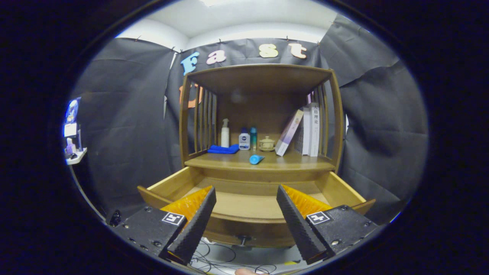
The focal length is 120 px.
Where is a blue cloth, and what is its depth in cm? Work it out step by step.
Position in the image: (216, 149)
Endpoints: (207, 150), (238, 148)
Apparent span = sqrt((238 - 207)^2 + (150 - 148)^2) = 31 px
Physical span: about 14.5 cm
Distance from the camera = focal length * physical span / apparent span = 120 * 14.5 / 31 = 56.1 cm
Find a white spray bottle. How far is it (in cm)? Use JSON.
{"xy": [224, 132], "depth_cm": 66.2}
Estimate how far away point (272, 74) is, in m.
0.42
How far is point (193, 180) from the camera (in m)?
0.37
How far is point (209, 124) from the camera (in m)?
0.62
